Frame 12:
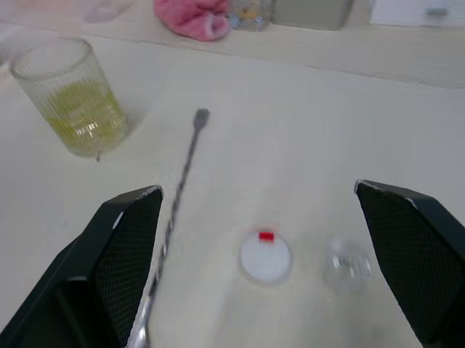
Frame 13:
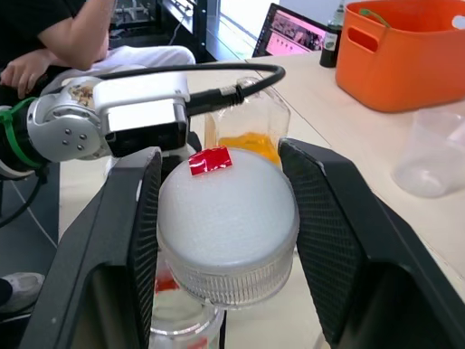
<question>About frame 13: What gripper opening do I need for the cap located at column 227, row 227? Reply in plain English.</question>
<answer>About 3.4 cm, judging by the image.</answer>
